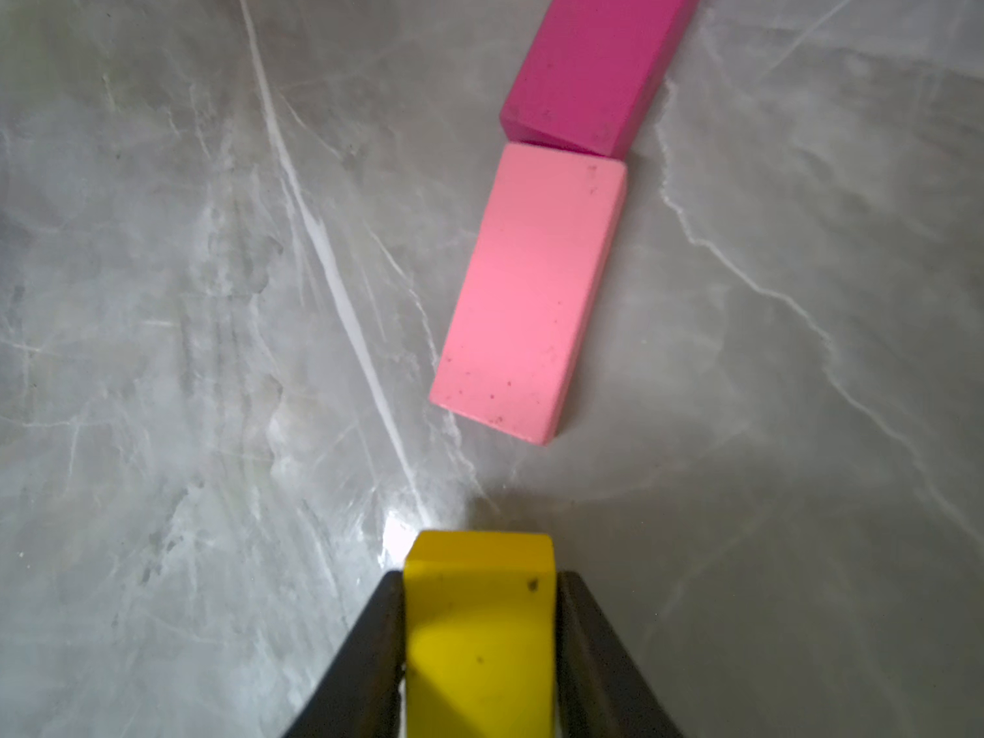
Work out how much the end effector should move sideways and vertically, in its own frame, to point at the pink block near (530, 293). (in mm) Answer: Right by 10 millimeters, up by 54 millimeters
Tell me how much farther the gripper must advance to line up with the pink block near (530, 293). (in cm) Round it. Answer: About 3 centimeters
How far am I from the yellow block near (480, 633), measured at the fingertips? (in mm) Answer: About 12 millimeters
